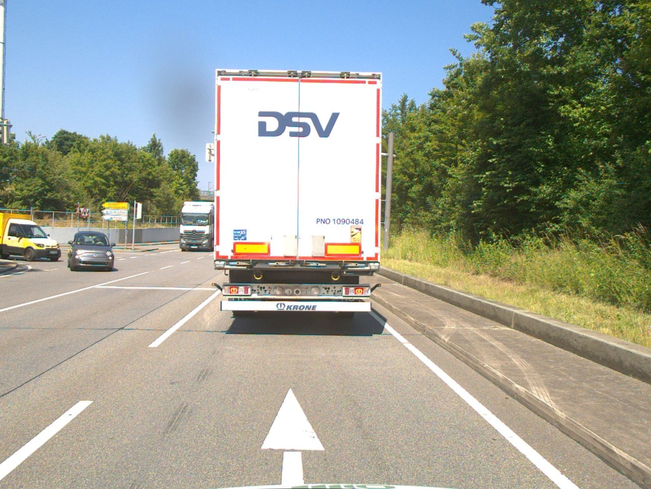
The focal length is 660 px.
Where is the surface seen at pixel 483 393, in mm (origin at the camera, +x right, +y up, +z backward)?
(1613, -1441, -6742)

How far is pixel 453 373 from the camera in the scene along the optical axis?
7666 millimetres

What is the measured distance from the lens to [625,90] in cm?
1450

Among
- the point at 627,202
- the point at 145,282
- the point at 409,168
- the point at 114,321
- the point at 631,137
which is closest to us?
the point at 114,321

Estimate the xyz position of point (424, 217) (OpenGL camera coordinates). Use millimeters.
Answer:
(4992, 1277, -33335)

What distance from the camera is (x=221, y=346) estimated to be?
30.9 ft

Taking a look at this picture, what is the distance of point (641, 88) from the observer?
1429 cm

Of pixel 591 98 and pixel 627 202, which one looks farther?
pixel 591 98

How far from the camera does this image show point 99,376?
711cm

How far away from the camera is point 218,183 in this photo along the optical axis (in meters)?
9.96

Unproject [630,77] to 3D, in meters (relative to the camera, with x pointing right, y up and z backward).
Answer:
(6.60, 3.44, -14.38)

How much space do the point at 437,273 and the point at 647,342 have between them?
44.2 feet

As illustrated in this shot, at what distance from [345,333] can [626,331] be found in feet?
13.8

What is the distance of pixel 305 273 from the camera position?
11993 mm

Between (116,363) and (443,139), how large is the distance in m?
24.2

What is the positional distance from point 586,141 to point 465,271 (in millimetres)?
5839

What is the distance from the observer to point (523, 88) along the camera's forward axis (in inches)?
726

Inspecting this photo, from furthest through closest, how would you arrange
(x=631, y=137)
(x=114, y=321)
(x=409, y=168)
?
1. (x=409, y=168)
2. (x=631, y=137)
3. (x=114, y=321)

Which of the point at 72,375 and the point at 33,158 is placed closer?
the point at 72,375

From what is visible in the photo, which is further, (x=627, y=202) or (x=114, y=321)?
(x=627, y=202)

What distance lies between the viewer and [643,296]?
1066 cm

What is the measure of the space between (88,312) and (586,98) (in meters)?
12.0

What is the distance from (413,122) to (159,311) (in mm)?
29150
